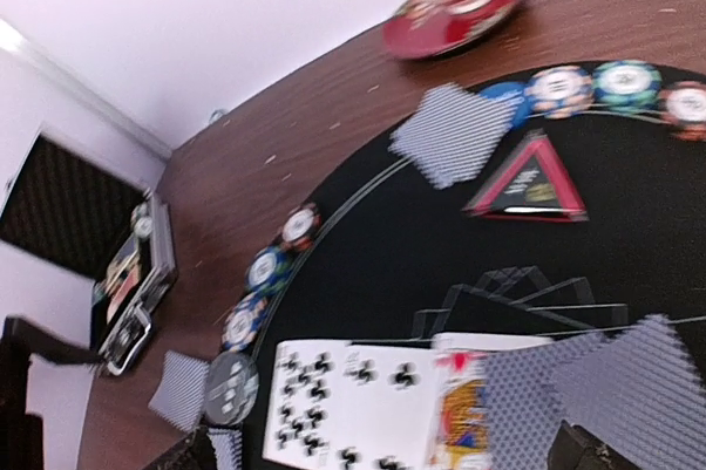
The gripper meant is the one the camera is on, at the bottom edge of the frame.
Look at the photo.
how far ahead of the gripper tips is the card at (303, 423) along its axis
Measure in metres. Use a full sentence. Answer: The remaining forward travel before the fingers are even with the card at (303, 423) is 0.105 m.
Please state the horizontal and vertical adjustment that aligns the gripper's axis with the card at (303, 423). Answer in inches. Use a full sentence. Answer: Aligning the claw with the card at (303, 423) in the gripper's own frame takes 2.0 in left and 4.3 in down.
